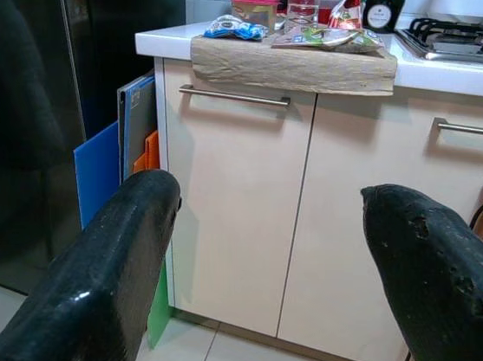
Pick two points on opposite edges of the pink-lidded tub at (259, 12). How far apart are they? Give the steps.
Real size ≈ 8.7 cm
Opposite edges: (232, 8), (275, 15)
Apparent size = sqrt((275 - 232)^2 + (15 - 8)^2) = 44 px
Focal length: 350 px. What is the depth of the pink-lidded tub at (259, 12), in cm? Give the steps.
Depth = focal length * real size / apparent size = 350 * 8.7 / 44 = 69.2 cm
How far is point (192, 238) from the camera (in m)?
0.790
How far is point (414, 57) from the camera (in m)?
0.557
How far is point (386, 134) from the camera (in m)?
0.571
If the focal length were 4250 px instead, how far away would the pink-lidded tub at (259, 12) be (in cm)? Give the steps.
Depth = focal length * real size / apparent size = 4250 * 8.7 / 44 = 840.3 cm
